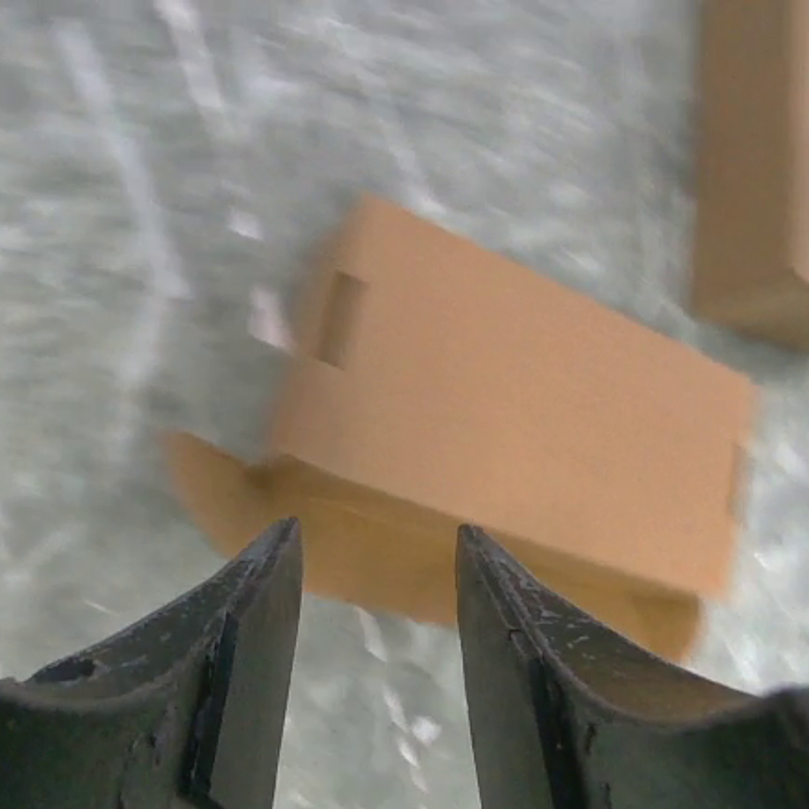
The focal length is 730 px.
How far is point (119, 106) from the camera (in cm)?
25.2
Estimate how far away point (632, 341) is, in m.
0.263
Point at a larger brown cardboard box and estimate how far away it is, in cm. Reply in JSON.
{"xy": [463, 389], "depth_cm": 22.9}
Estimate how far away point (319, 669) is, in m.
0.261
